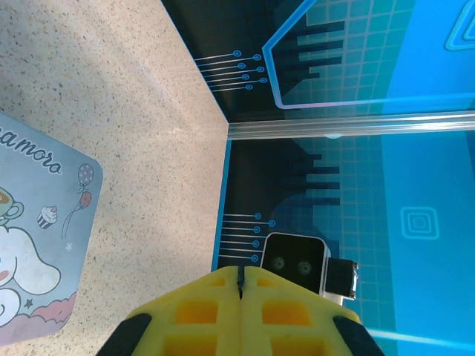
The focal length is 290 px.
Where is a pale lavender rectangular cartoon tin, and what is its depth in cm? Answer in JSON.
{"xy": [50, 182], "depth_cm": 19.4}
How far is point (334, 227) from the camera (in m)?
0.72
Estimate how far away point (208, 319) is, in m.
0.07
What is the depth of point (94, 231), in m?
0.33
